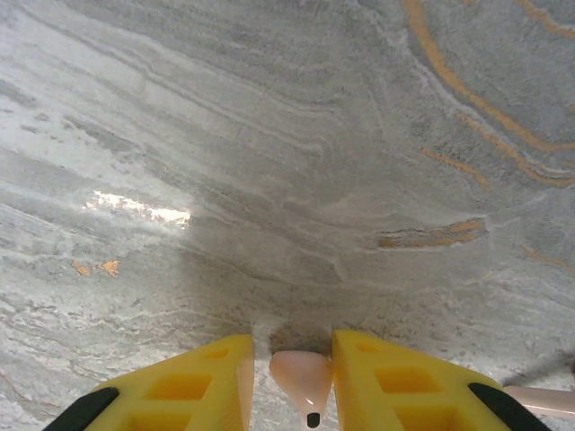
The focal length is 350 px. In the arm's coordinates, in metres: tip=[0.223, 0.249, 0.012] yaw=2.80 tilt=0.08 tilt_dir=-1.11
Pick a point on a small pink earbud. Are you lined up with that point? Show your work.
Small pink earbud: at (302, 373)
Where the gripper would land: (292, 348)
Offset right in the image: about 0.003 m
Offset up in the image: about -0.002 m
Image right, in the arm's axes = (cos(yaw), sin(yaw)) = (cos(2.80), sin(2.80)) = (-0.942, 0.335)
Image up, in the arm's axes = (-sin(yaw), cos(yaw)) = (-0.335, -0.942)
Move = offset right * image right + offset up * image up = 0.003 * (-0.942, 0.335) + (-0.002) * (-0.335, -0.942) = (-0.002, 0.003) m
New position = tip + move = (0.223, 0.249) + (-0.002, 0.003) = (0.221, 0.252) m
Distance to move = sqrt((-0.002)^2 + 0.003^2) = 0.004 m
Lined up (within 0.02 m)? 0.004 < 0.02, so yes
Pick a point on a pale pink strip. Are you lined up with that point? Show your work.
Pale pink strip: at (539, 400)
Where the gripper would land: (292, 348)
Offset right in the image: about 0.065 m
Offset up in the image: about -0.013 m
Image right, in the arm's axes = (cos(yaw), sin(yaw)) = (cos(2.80), sin(2.80)) = (-0.942, 0.335)
Image up, in the arm's axes = (-sin(yaw), cos(yaw)) = (-0.335, -0.942)
Move = offset right * image right + offset up * image up = 0.065 * (-0.942, 0.335) + (-0.013) * (-0.335, -0.942) = (-0.057, 0.034) m
New position = tip + move = (0.223, 0.249) + (-0.057, 0.034) = (0.166, 0.283) m
Distance to move = sqrt((-0.057)^2 + 0.034^2) = 0.066 m
Lined up (within 0.02 m)? 0.066 >= 0.02, so no
